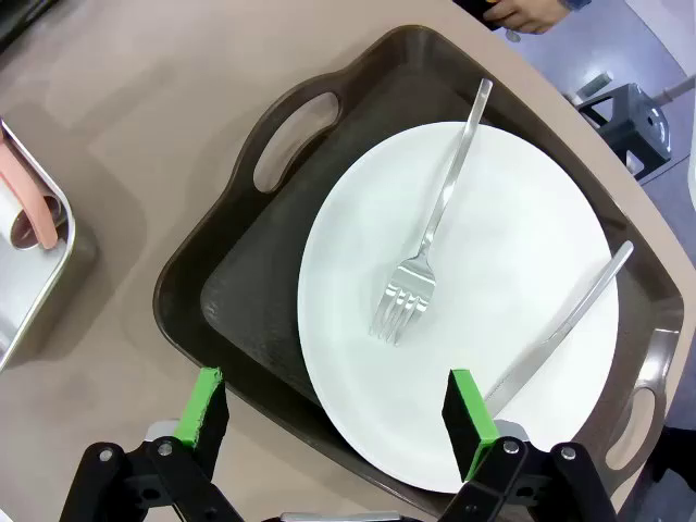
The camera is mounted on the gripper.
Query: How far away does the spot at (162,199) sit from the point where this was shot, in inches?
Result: 9.3 in
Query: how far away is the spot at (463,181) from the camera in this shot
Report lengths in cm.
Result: 26.5 cm
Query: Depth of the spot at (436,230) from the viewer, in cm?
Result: 25.8 cm
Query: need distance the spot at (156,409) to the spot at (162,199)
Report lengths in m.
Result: 0.135 m
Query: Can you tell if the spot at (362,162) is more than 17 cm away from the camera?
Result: yes
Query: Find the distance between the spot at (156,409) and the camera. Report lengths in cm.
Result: 21.8 cm
